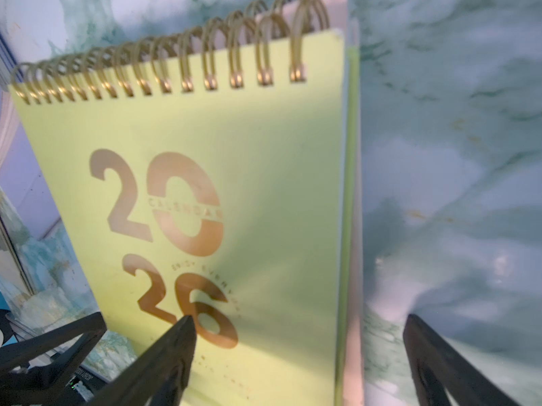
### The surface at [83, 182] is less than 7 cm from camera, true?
no

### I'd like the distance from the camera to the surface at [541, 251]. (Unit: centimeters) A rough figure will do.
7 cm

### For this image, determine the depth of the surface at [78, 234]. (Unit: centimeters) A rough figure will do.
13 cm

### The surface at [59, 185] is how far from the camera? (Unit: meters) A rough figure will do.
0.12 m

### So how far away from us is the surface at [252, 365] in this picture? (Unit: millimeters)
102 mm

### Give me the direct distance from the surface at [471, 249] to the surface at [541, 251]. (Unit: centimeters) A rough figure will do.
2 cm

